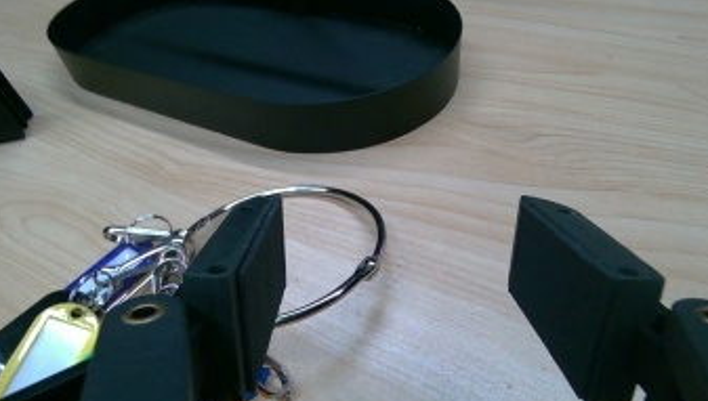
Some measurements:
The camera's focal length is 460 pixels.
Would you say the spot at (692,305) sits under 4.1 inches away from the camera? yes
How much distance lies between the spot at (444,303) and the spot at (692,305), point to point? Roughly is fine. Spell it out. four inches
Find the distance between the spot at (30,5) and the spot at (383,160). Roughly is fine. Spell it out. sixteen inches
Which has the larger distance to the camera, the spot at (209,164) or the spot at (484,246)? the spot at (209,164)
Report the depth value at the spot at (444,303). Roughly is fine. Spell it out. seven inches
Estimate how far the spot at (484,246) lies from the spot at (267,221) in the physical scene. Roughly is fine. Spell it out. five inches
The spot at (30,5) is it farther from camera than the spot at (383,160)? yes
